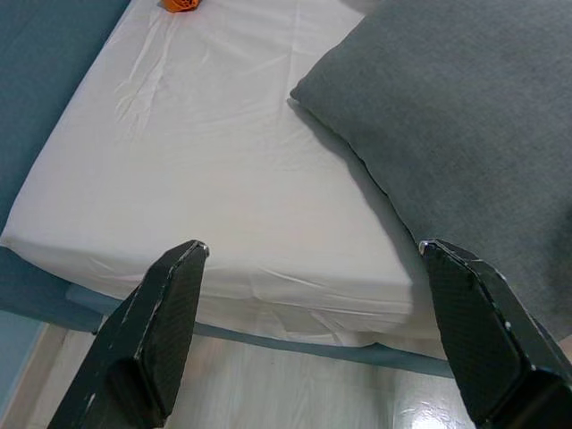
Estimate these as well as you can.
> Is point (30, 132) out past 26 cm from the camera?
yes
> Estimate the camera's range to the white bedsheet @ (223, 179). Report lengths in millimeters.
469 mm
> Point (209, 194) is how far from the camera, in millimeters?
463 mm
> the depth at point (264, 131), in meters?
0.493 m
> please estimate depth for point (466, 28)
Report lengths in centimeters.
30.0 cm
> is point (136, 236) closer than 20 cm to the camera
no
